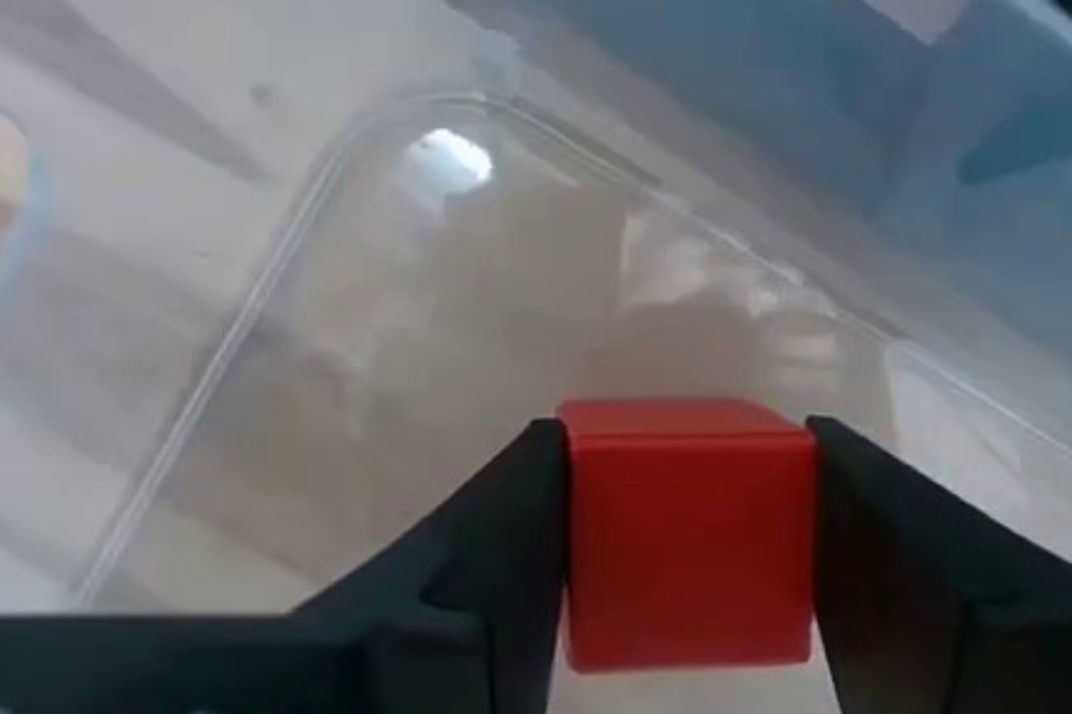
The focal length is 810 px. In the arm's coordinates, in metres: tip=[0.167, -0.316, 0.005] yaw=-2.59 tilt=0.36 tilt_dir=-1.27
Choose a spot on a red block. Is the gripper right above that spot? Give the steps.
Red block: pixel (692, 473)
Going straight down, the gripper lands at: (674, 457)
Error right in the image ≈ -0.001 m
Error up in the image ≈ 0.001 m
Image right, in the arm's axes = (cos(yaw), sin(yaw)) = (cos(-2.59), sin(-2.59)) = (-0.852, -0.524)
Image up, in the arm's axes = (-sin(yaw), cos(yaw)) = (0.524, -0.852)
Move = error right * image right + error up * image up = -0.001 * (-0.852, -0.524) + 0.001 * (0.524, -0.852) = (0.001, 0.000) m
Target = tip + move = (0.167, -0.316) + (0.001, 0.000) = (0.168, -0.316) m
Distance to move = sqrt(0.001^2 + 0.000^2) = 0.001 m
Lined up (within 0.02 m)? 0.001 < 0.02, so yes
